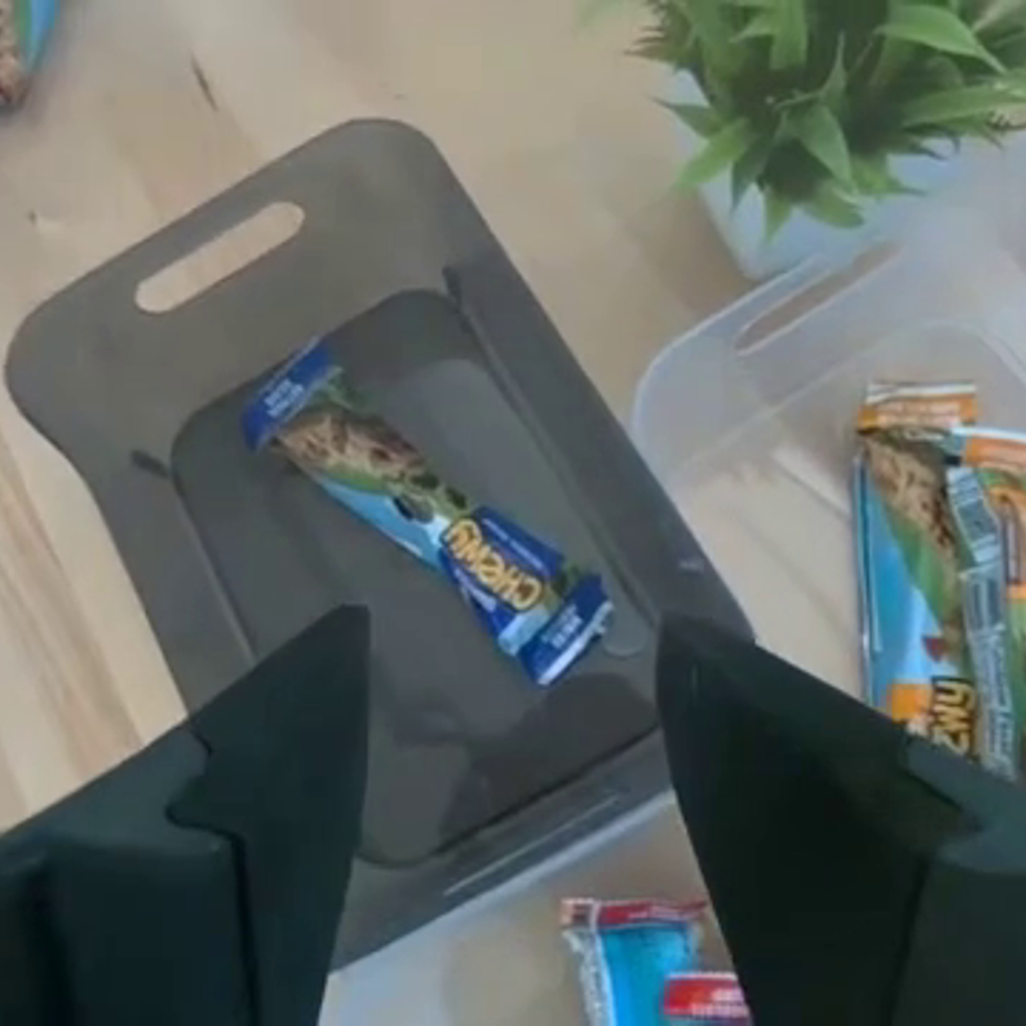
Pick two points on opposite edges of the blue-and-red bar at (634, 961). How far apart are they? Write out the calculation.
Actual size ≈ 3.3 cm
Endpoints: (577, 961), (699, 961)
Size in the image = 699 - 577 = 122 px
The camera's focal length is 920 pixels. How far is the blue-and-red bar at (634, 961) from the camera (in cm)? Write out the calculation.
Depth = focal length × actual size / size in the image = 920 × 3.3 / 122 = 24.9 cm
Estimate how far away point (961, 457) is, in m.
0.250
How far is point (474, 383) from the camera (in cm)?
31.2
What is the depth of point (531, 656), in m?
0.270
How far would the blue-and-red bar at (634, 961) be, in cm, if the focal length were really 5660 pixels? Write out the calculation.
Depth = focal length × actual size / size in the image = 5660 × 3.3 / 122 = 153.1 cm
